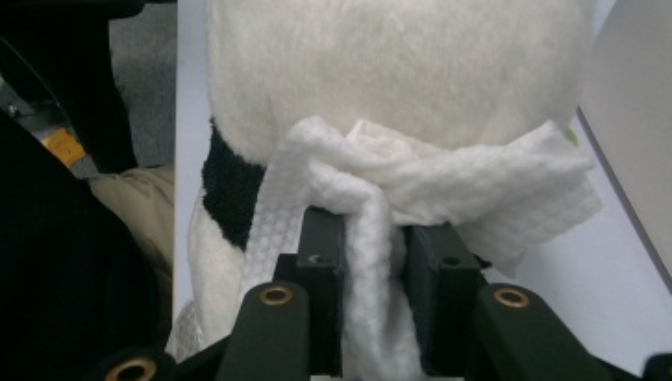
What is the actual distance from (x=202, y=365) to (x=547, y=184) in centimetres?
7.8

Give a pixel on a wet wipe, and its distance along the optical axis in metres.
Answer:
[454, 196], 0.090 metres

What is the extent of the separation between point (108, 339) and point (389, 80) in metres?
0.294

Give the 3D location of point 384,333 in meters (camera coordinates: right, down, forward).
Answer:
(0.010, 0.030, 0.085)

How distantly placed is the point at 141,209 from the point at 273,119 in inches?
12.55

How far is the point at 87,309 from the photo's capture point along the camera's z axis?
0.291 meters

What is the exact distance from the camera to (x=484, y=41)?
106mm

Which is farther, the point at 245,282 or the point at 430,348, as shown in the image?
the point at 245,282

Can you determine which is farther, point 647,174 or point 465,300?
point 647,174

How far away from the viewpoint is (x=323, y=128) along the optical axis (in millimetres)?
112

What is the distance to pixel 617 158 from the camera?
270 mm

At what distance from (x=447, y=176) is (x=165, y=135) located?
125.7 cm

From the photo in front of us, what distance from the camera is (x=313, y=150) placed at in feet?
0.307

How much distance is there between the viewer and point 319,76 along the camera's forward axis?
11.7 centimetres

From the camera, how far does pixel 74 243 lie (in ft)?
1.000

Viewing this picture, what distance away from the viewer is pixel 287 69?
0.391ft

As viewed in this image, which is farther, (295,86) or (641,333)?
(641,333)

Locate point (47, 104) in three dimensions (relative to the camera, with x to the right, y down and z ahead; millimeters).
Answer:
(-954, -285, 1311)
